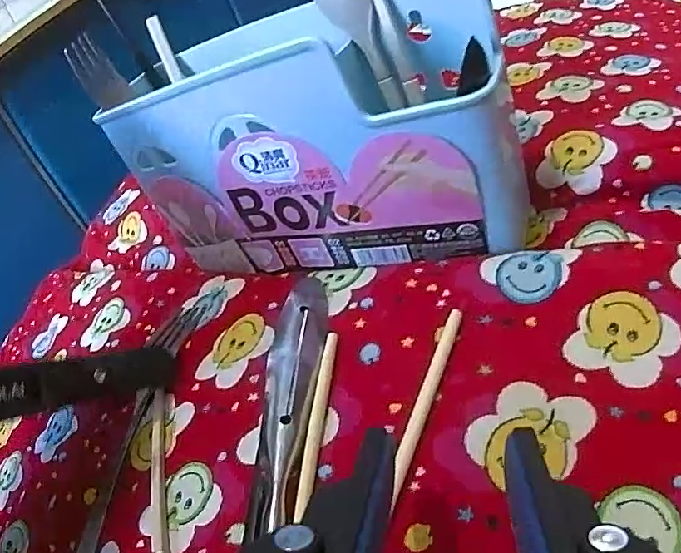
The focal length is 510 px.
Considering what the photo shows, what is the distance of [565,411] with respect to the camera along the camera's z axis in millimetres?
139

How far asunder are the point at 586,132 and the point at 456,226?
96mm

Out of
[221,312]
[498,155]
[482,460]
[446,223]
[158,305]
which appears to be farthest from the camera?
[158,305]

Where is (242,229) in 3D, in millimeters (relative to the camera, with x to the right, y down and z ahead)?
(-47, -22, 241)

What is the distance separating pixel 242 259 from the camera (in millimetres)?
264

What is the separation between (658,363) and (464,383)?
65 mm

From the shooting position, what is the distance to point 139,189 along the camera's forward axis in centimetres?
41.3

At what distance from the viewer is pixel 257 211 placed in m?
0.227

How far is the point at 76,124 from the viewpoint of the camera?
70.9cm

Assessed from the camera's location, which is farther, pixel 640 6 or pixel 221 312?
pixel 640 6

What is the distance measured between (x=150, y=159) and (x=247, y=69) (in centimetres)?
8.4

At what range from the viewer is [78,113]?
0.709 meters

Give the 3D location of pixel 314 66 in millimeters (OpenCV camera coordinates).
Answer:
(-11, -72, 165)

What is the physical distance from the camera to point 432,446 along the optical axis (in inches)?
5.98

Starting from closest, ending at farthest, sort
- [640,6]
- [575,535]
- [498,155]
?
[575,535] < [498,155] < [640,6]

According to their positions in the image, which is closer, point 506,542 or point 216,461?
point 506,542

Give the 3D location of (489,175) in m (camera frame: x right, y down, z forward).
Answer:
(0.055, -0.039, 0.184)

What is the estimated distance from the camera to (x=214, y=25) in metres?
0.863

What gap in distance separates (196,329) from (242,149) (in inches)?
3.73

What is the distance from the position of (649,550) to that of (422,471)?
8.7 cm

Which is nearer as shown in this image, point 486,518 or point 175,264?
point 486,518

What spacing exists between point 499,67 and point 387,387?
0.124 m

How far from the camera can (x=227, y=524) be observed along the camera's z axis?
0.164 meters
